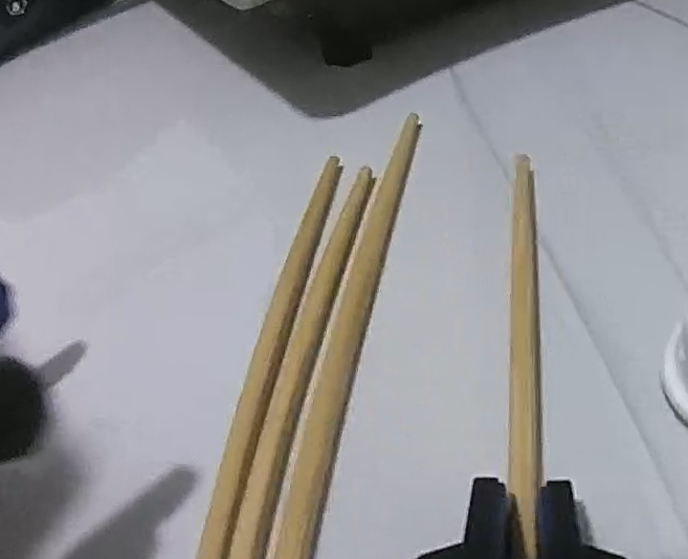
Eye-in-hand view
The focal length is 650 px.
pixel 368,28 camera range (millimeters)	270
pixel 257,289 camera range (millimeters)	191
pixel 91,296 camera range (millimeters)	207
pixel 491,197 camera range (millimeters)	198
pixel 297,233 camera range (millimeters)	200
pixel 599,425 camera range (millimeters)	135
